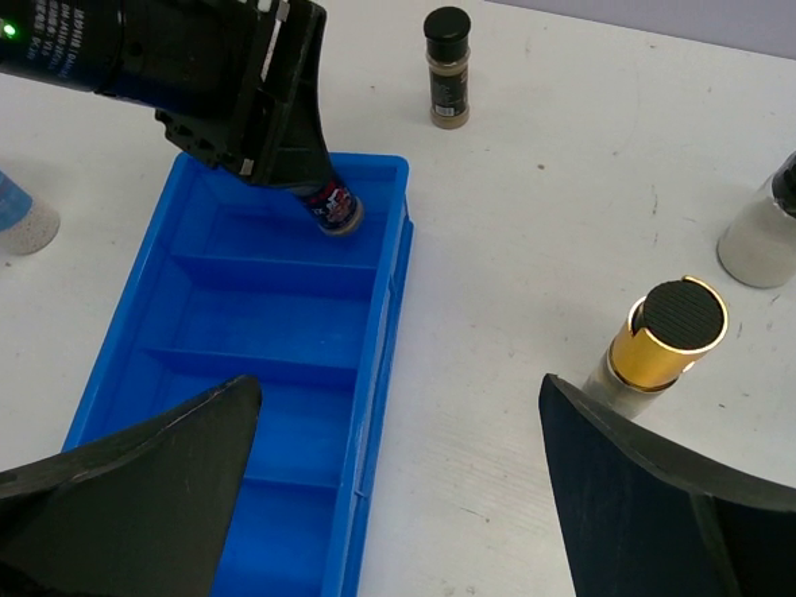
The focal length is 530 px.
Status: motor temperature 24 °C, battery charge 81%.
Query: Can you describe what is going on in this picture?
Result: A black robot gripper holds a small bottle at one end of a blue compartment tray on a white table, with several other seasoning-style containers standing around and another gripper's dark fingers in the foreground.
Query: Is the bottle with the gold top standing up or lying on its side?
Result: Standing upright
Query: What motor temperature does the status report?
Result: The motor temperature is 24 °C.
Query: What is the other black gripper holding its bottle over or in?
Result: A blue divided tray
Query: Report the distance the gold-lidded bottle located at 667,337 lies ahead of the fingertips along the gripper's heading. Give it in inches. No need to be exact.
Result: 3 inches
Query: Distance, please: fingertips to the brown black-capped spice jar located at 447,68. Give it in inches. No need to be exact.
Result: 17 inches
